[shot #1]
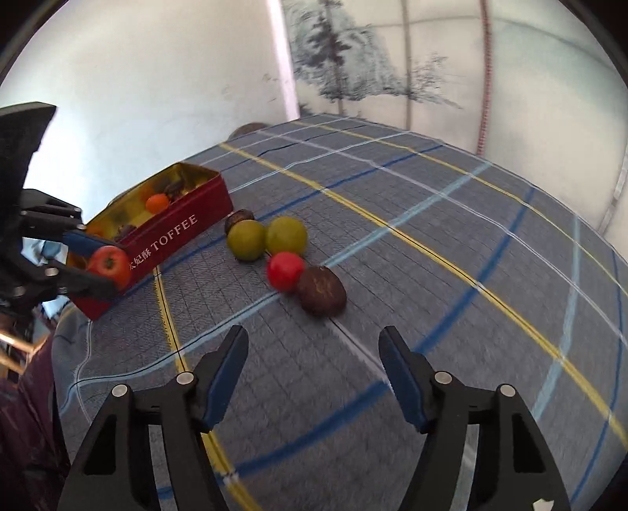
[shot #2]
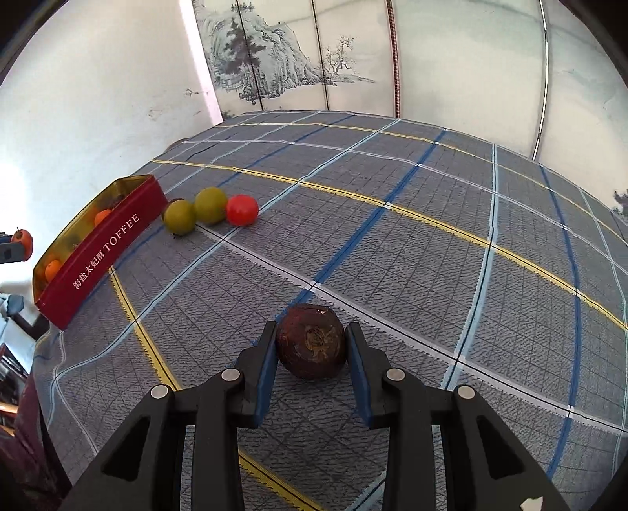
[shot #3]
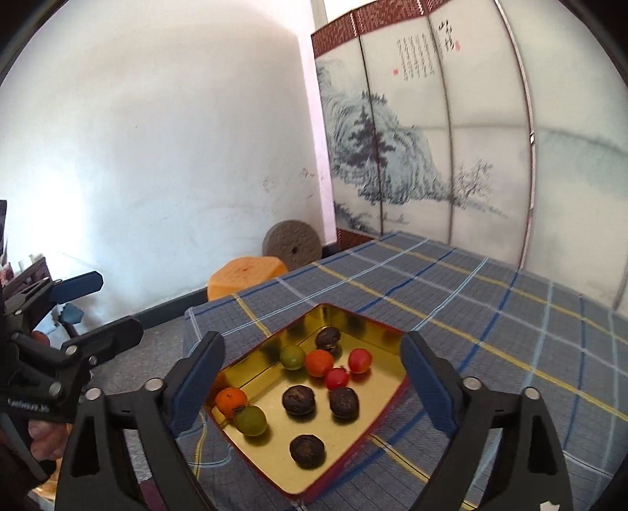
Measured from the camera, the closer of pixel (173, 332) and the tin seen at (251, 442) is the tin seen at (251, 442).
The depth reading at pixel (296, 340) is 35 centimetres.
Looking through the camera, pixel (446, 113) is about 87 centimetres away.
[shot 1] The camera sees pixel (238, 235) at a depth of 20 centimetres.
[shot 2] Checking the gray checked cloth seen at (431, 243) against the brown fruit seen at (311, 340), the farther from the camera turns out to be the gray checked cloth.
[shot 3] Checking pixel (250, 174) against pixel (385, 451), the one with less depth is pixel (385, 451).
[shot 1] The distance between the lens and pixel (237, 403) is 13 centimetres.
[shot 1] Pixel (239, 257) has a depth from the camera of 21 centimetres.
